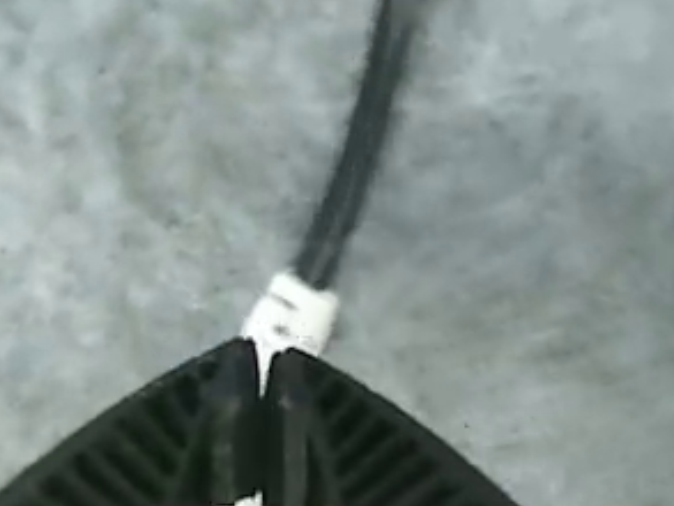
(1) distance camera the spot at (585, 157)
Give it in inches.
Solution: 5.3 in
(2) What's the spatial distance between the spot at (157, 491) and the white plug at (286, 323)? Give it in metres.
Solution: 0.043 m
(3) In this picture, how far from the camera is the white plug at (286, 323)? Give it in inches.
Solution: 5.6 in
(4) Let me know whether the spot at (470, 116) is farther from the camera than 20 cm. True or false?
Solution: false
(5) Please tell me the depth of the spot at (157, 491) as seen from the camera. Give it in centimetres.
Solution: 10.3 cm
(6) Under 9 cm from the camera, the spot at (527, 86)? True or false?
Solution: false
